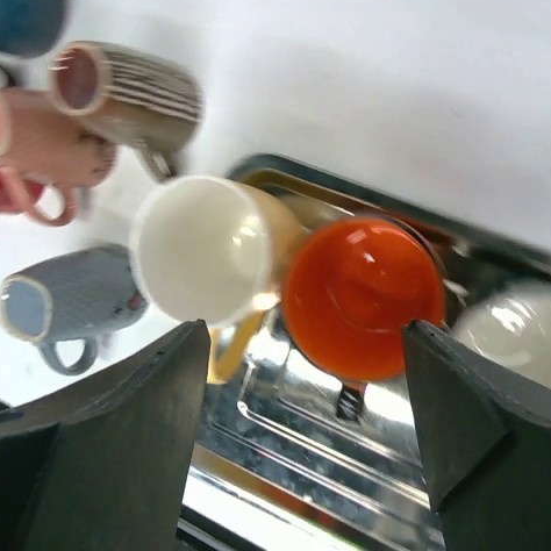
Was the camera aimed too far left to have the blue cup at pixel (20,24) centred?
Answer: No.
Because of the pink flowered mug, which side of the frame is the risky lane, left or right?
Answer: Left.
If a hand at the photo's centre retreats from the blue cup, does it go right or left?
Answer: Right.
